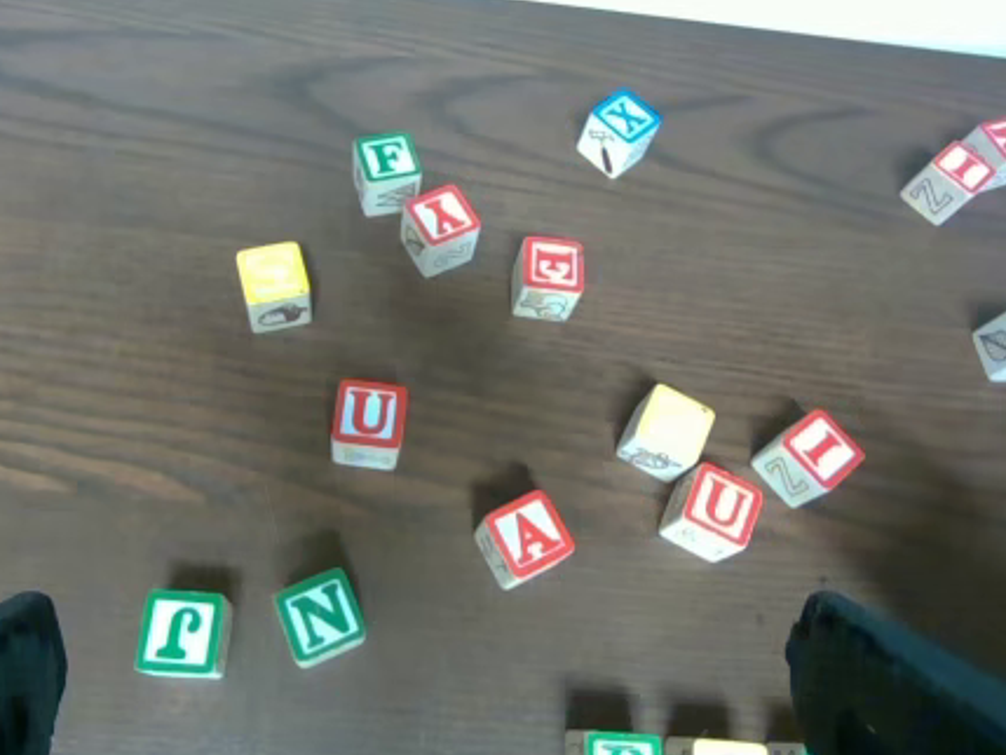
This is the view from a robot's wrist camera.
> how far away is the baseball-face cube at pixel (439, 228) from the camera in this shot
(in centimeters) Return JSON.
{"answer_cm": 38.0}
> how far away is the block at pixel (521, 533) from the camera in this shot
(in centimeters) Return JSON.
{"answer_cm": 31.9}
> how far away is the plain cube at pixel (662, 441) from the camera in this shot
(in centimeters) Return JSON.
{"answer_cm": 34.5}
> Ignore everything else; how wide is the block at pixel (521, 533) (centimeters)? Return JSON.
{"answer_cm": 3.7}
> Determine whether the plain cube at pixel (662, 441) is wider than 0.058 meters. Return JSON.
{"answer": false}
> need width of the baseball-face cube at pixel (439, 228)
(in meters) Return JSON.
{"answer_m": 0.040}
